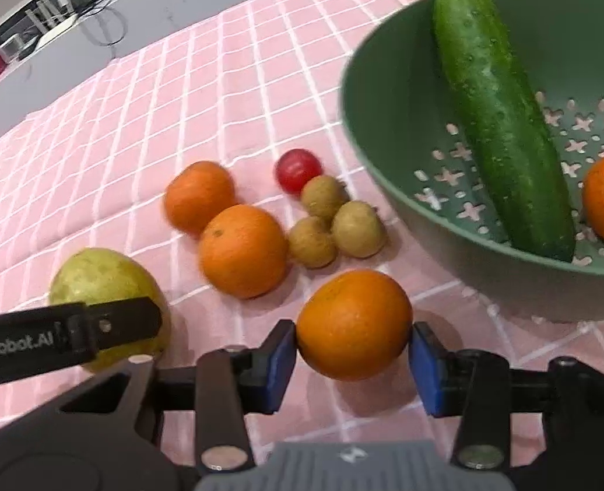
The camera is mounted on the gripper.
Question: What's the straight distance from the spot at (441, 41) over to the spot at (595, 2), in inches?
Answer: 4.0 inches or so.

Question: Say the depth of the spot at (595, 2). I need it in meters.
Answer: 0.170 meters or so.

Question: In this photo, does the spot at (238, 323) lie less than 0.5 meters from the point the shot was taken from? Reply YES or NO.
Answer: YES

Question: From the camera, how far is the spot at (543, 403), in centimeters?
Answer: Looks like 8.1 centimeters.

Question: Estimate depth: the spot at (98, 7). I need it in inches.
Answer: That's 54.7 inches.

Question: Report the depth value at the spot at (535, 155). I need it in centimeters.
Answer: Around 15.5 centimeters.

